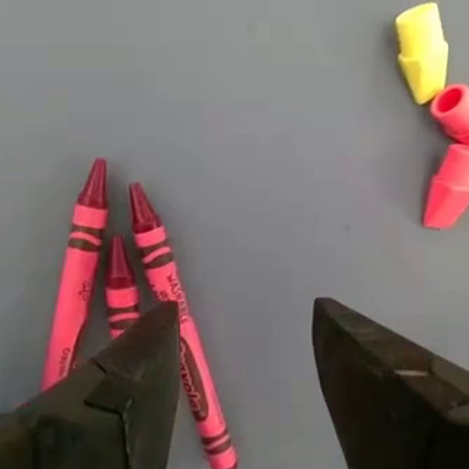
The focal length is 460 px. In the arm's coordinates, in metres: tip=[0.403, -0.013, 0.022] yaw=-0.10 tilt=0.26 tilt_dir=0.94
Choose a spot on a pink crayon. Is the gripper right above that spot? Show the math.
Pink crayon: at (123, 299)
Where the gripper would land: (225, 301)
Offset right in the image ≈ -0.029 m
Offset up in the image ≈ 0.003 m
Image right, in the arm's axes = (cos(yaw), sin(yaw)) = (cos(-0.10), sin(-0.10)) = (0.995, -0.100)
Image up, in the arm's axes = (-sin(yaw), cos(yaw)) = (0.100, 0.995)
Move = offset right · image right + offset up · image up = -0.029 · (0.995, -0.100) + 0.003 · (0.100, 0.995) = (-0.029, 0.006) m
New position = tip + move = (0.403, -0.013) + (-0.029, 0.006) = (0.374, -0.007) m
Length of the move = √((-0.029)² + 0.006²) = 0.030 m
Lined up (within 0.02 m)? 0.030 ≥ 0.02, so no
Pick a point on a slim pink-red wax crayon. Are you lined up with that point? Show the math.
Slim pink-red wax crayon: at (151, 237)
Where the gripper would land: (225, 301)
Offset right in the image ≈ -0.022 m
Offset up in the image ≈ 0.020 m
Image right, in the arm's axes = (cos(yaw), sin(yaw)) = (cos(-0.10), sin(-0.10)) = (0.995, -0.100)
Image up, in the arm's axes = (-sin(yaw), cos(yaw)) = (0.100, 0.995)
Move = offset right · image right + offset up · image up = -0.022 · (0.995, -0.100) + 0.020 · (0.100, 0.995) = (-0.020, 0.022) m
New position = tip + move = (0.403, -0.013) + (-0.020, 0.022) = (0.383, 0.009) m
Length of the move = √((-0.020)² + 0.022²) = 0.030 m
Lined up (within 0.02 m)? 0.030 ≥ 0.02, so no
